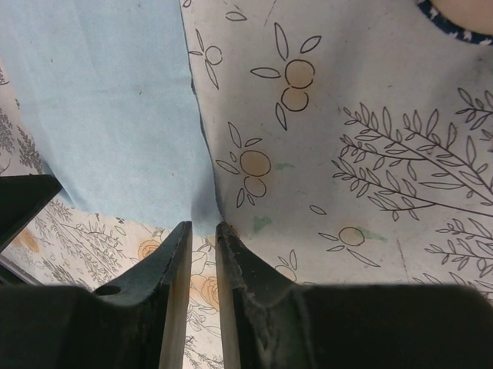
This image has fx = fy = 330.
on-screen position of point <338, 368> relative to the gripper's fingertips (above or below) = below
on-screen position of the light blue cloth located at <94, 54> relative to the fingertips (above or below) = above
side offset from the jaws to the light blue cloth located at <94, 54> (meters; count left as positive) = 0.049
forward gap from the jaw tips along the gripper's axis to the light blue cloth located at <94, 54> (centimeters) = 6.0
